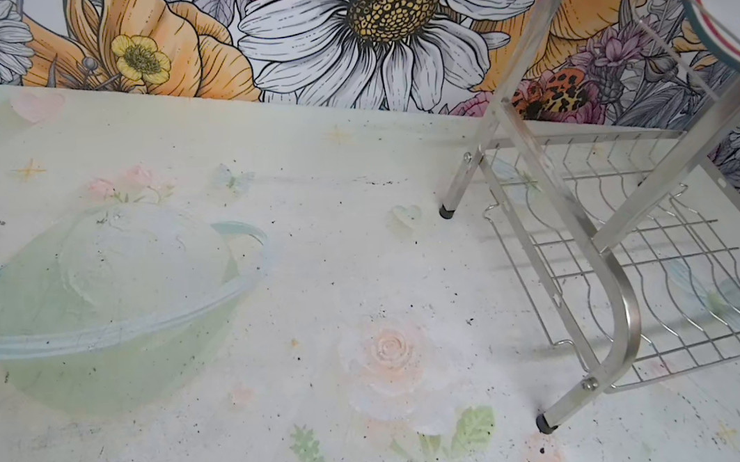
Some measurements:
How far is it from the point at (121, 26) over to the point at (529, 30)?
1) 40.8 centimetres
2) 62.0 centimetres
1)
Work out how far the point at (161, 206) is from the camera's viewpoint.
1) 45.8 centimetres
2) 68.2 centimetres
1)
what is distance of the point at (532, 401) to the camera
1) 42.8 centimetres
2) 19.8 centimetres
3) 9.1 centimetres
4) 92.6 centimetres
1)
For this image, determine the depth of the point at (443, 89).
1) 99.5 centimetres
2) 154.5 centimetres
3) 64.1 centimetres
4) 41.3 centimetres
3)
